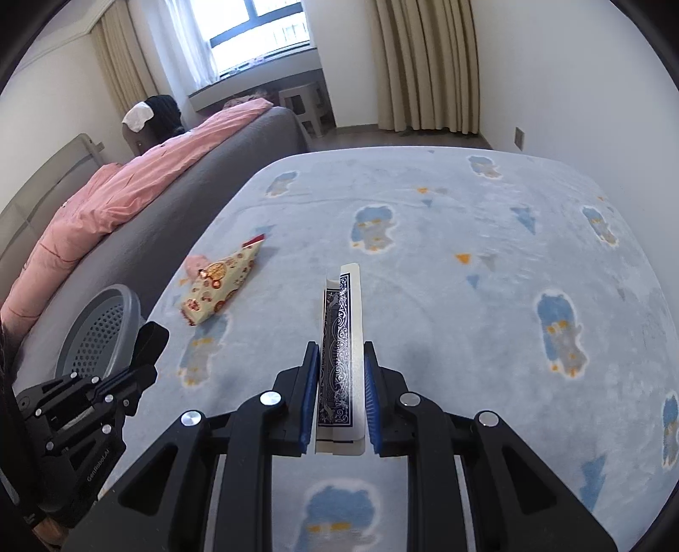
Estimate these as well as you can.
depth order the spot at pixel (140, 431) vs the spot at pixel (192, 122) - farther ... The spot at pixel (192, 122).
distant one of the spot at pixel (240, 159), the spot at pixel (485, 89) ... The spot at pixel (485, 89).
the spot at pixel (475, 398) depth from viewpoint ... 15.6 cm.
the spot at pixel (509, 278) distance to camera ... 21.2 cm.
camera depth of the spot at pixel (309, 395) ... 8.4 cm.
range the spot at pixel (192, 122) to the spot at pixel (485, 89) ... 253.5 cm.
the spot at pixel (509, 278) / the spot at pixel (475, 398) distance ... 12.2 cm.
the spot at pixel (140, 431) → the spot at pixel (309, 395) length ... 24.3 cm.
